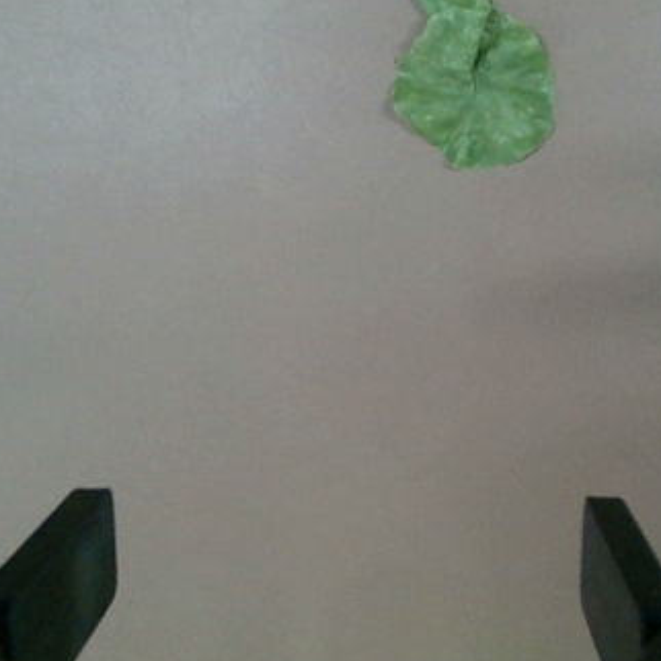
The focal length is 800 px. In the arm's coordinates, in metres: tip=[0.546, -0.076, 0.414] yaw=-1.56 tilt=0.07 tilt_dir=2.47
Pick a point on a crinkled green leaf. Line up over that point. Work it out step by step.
Crinkled green leaf: at (473, 83)
Where the gripper would land: (411, 238)
Offset right in the picture ≈ 0.045 m
Offset up in the picture ≈ 0.111 m
Picture right, in the arm's axes = (cos(yaw), sin(yaw)) = (cos(-1.56), sin(-1.56)) = (0.011, -1.000)
Picture up, in the arm's axes = (-sin(yaw), cos(yaw)) = (1.000, 0.011)
Move = offset right · picture right + offset up · picture up = 0.045 · (0.011, -1.000) + 0.111 · (1.000, 0.011) = (0.111, -0.044) m
New position = tip + move = (0.546, -0.076) + (0.111, -0.044) = (0.657, -0.120) m
Distance to move = √(0.111² + (-0.044)²) = 0.119 m
Lined up to begin with (within 0.02 m)? 0.119 ≥ 0.02, so no
